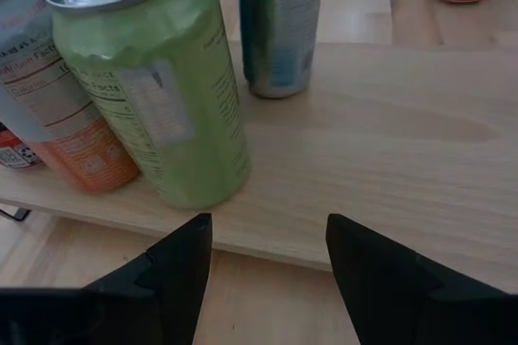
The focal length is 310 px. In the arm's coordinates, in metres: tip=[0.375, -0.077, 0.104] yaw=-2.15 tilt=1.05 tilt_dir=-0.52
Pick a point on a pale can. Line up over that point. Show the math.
Pale can: pixel (20, 86)
Going straight down, the gripper lands at: (280, 312)
Gap right in the image ~ -0.104 m
Gap up in the image ~ 0.060 m
Image right, in the arm's axes = (cos(yaw), sin(yaw)) = (cos(-2.15), sin(-2.15)) = (-0.547, -0.837)
Image up, in the arm's axes = (-sin(yaw), cos(yaw)) = (0.837, -0.547)
Move = gap right * image right + gap up * image up = -0.104 * (-0.547, -0.837) + 0.060 * (0.837, -0.547) = (0.107, 0.054) m
Target = tip + move = (0.375, -0.077) + (0.107, 0.054) = (0.482, -0.023) m
Length of the move = sqrt(0.107**2 + 0.054**2) = 0.120 m
Lined up already (within 0.02 m)? 0.120 >= 0.02, so no
